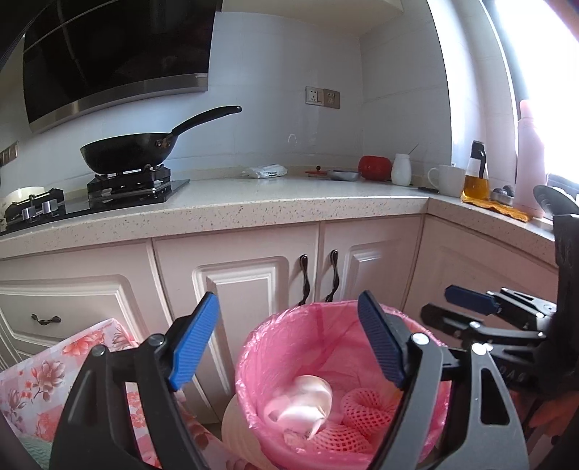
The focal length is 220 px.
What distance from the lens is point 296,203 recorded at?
342 mm

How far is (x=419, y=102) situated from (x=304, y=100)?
48.9 centimetres

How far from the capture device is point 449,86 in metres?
0.471

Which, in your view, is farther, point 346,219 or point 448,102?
point 448,102

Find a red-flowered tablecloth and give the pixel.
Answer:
(40, 376)

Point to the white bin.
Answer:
(232,427)

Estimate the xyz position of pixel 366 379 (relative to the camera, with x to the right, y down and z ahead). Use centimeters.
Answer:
(13.1, 23.7, 30.1)

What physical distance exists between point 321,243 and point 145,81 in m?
0.819

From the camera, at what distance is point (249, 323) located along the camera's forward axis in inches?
16.63

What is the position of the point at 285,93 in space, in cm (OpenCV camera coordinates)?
(-1.3, -61.8, 80.8)

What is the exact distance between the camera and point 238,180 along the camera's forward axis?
2.199 feet

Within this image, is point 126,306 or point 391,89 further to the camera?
point 391,89

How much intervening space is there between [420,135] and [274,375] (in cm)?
85.8

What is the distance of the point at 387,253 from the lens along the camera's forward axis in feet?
1.597

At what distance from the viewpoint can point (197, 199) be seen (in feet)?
1.159

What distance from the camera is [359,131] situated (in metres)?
0.970

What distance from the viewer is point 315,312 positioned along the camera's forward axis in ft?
0.968

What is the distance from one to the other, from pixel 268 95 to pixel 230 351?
3.010 feet

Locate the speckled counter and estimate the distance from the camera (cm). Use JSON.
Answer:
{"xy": [253, 208], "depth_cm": 32.3}

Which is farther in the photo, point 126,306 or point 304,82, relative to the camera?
point 304,82
